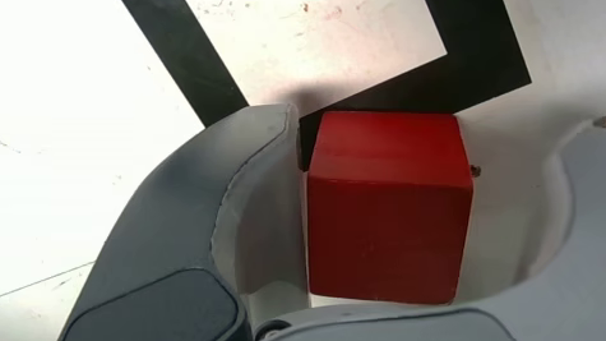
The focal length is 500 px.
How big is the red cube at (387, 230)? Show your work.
Real size: about 5.3 cm
Endpoints: (385, 301), (392, 114)
Size in the image = sqrt((392 - 385)^2 + (301 - 114)^2) = 187 px
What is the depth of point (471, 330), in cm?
5.8
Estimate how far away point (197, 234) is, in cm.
8.2
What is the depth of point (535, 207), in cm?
16.1
